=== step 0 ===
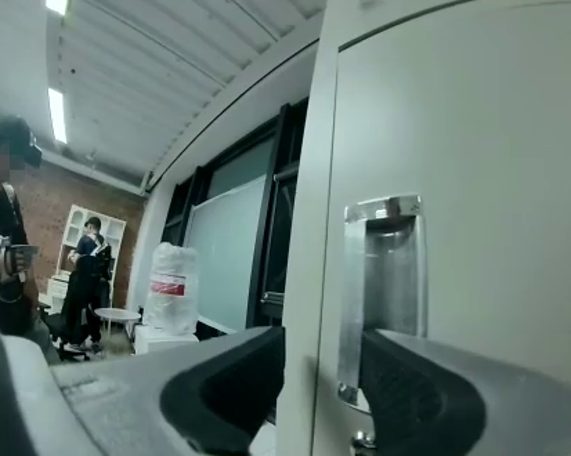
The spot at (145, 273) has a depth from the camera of 10.0 feet.
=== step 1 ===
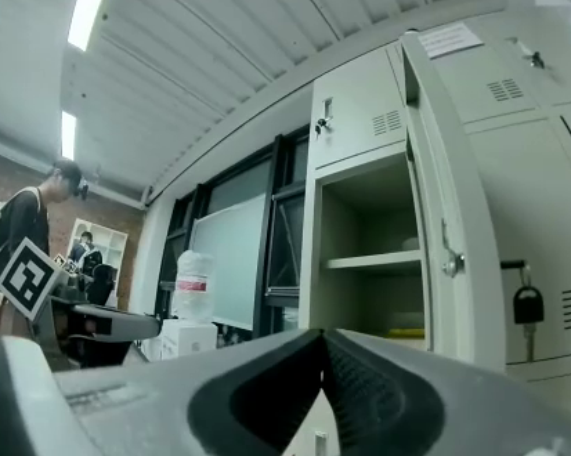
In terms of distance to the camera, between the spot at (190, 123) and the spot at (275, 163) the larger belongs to the spot at (190, 123).
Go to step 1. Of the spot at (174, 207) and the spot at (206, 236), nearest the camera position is the spot at (206, 236).
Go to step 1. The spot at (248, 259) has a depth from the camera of 6.5 feet.
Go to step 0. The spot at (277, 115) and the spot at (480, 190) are 6.6 feet apart.
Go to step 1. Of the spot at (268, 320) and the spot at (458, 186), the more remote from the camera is the spot at (268, 320).
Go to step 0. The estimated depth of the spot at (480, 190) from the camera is 0.2 feet.
